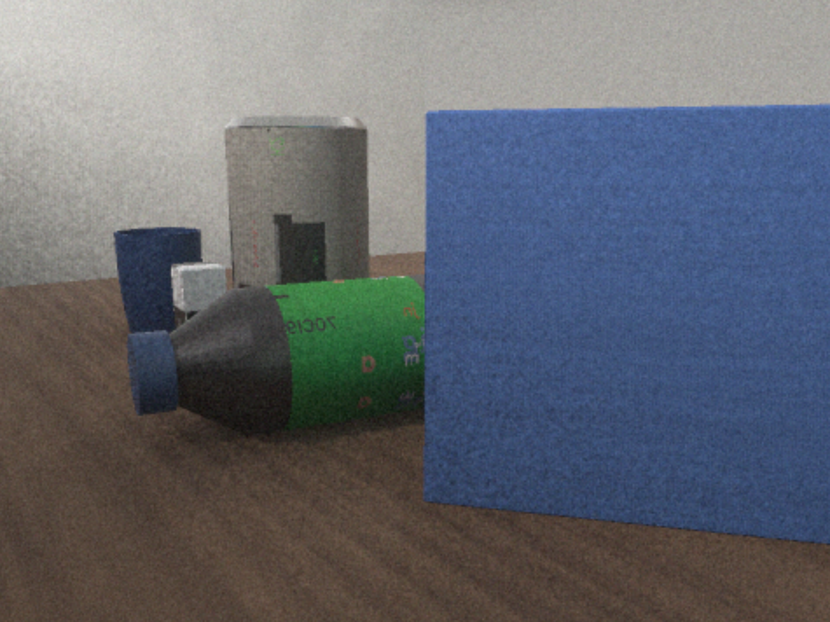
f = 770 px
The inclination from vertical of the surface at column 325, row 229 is 0 deg.
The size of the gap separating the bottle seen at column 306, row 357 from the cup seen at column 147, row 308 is 15 cm.
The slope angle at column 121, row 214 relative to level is 90 deg.
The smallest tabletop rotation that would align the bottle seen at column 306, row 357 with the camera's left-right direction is 27 deg.
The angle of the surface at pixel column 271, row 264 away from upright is 0 deg.
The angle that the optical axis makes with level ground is 11 deg.
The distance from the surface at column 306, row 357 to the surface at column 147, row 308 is 22 cm.
